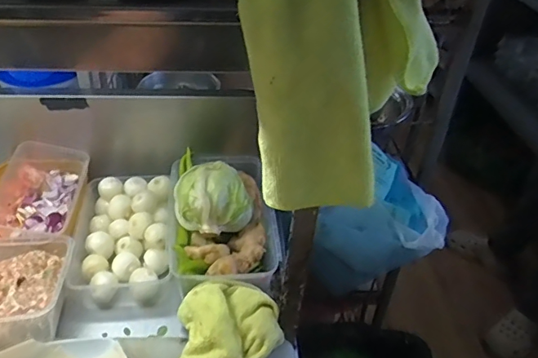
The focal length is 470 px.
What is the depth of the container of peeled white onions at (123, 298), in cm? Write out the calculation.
Edge pixels: (122, 177), (122, 337)
Real size ~ 25.1 cm
Size in the image = 337 - 177 = 160 px
Depth = focal length * real size / size in the image = 470 * 25.1 / 160 = 73.7 cm
